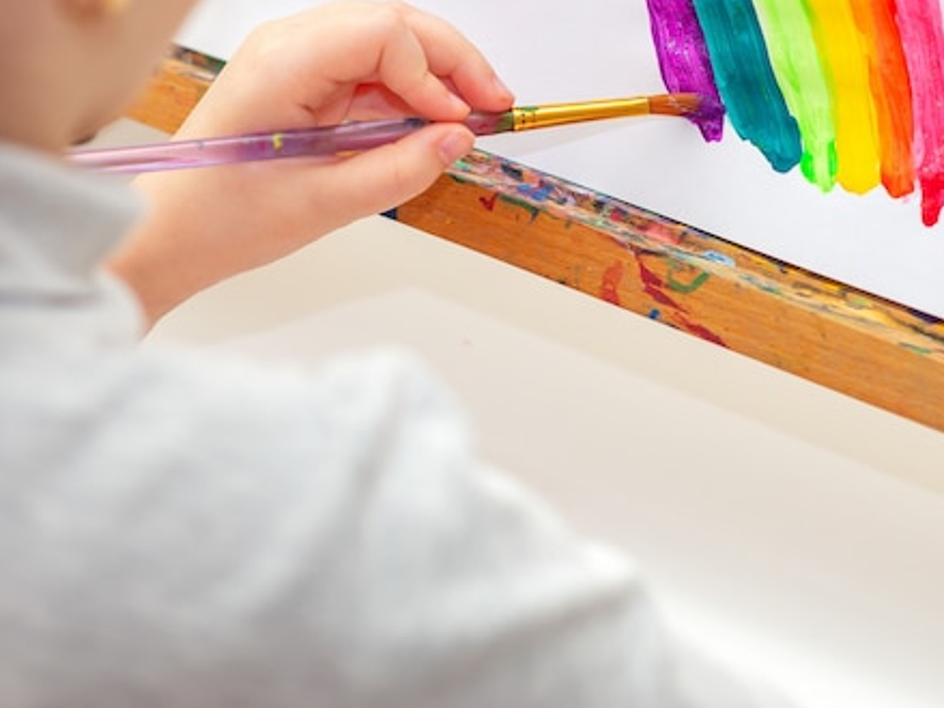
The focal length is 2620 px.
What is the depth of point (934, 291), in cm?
71.0
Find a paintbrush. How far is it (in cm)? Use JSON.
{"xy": [366, 134], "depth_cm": 72.9}
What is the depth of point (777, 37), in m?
0.727
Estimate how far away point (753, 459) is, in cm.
78.0
